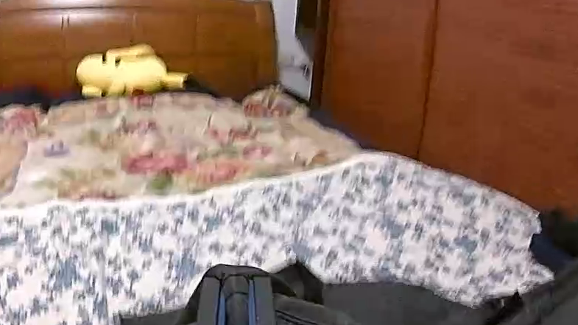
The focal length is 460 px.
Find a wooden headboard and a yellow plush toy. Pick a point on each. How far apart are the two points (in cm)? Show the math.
Wooden headboard: pixel (34, 38), depth ≈ 172.0 cm
Yellow plush toy: pixel (120, 71), depth ≈ 173.9 cm
Gap across the image ≈ 42.4 cm
Depth gap = 173.9 − 172.0 = 1.9 cm
Straight-line distance = √(gap across the image² + depth gap²) = √(42.4² + 1.9²) = 42.4 cm
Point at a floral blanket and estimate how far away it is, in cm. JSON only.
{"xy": [107, 148], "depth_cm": 132.4}
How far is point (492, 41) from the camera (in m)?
1.037
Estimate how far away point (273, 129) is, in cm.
156.8
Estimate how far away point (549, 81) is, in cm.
88.0
